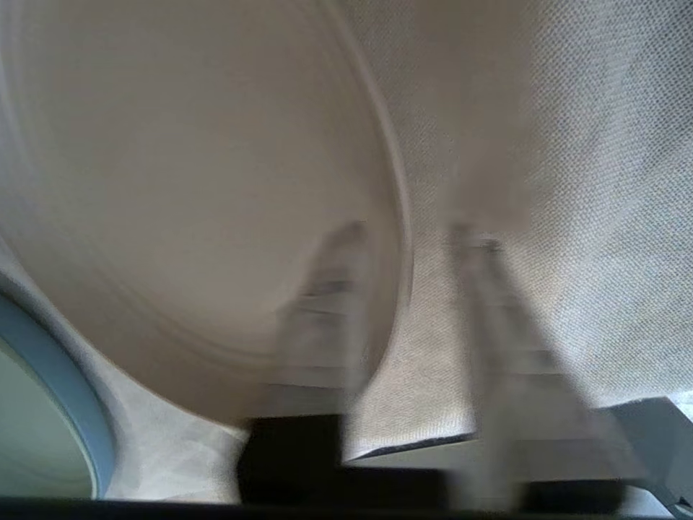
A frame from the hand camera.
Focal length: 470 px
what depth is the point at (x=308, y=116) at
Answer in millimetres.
Roughly 161 mm.

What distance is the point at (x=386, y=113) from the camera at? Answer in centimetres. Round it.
About 15 cm from the camera.

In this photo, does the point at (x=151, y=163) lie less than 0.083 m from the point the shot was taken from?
No.

